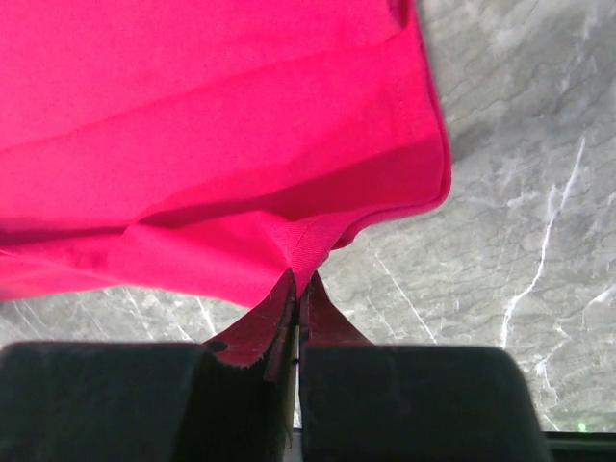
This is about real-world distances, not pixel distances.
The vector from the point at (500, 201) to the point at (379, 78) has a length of 3.1 inches.
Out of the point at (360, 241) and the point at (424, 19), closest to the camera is the point at (424, 19).
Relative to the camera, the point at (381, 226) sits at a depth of 7.9 inches.
